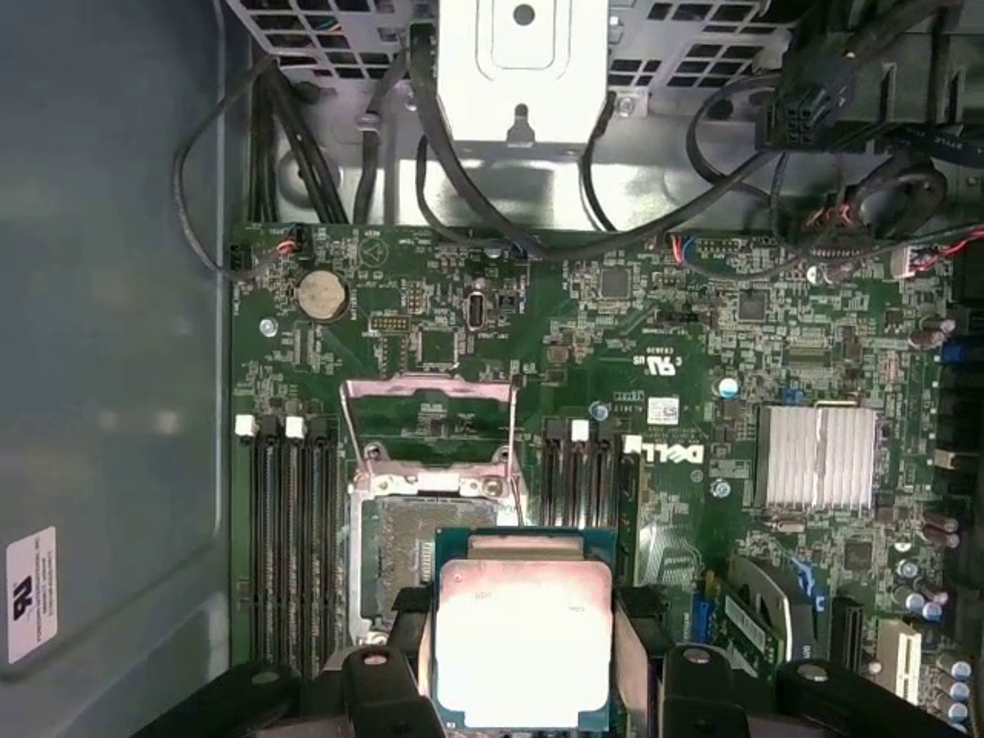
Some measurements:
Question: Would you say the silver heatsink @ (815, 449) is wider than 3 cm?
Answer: Yes

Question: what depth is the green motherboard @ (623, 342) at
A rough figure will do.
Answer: The range from the camera to the green motherboard @ (623, 342) is 26 cm.

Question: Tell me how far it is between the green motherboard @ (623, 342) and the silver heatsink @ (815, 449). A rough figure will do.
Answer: From the green motherboard @ (623, 342) to the silver heatsink @ (815, 449) it is 9 cm.

